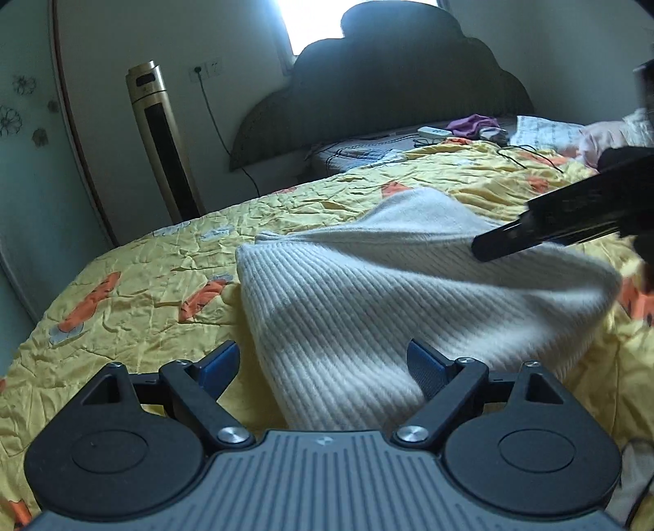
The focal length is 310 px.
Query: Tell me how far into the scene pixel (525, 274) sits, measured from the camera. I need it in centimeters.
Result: 17.5
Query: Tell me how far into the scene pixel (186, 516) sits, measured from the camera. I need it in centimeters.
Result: 3.5
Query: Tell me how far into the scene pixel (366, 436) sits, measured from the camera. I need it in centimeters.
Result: 6.0
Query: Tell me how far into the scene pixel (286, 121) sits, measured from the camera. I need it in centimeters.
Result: 137.4
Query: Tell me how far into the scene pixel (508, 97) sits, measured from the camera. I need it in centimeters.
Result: 155.4
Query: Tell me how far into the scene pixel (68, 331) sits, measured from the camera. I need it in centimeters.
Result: 37.1
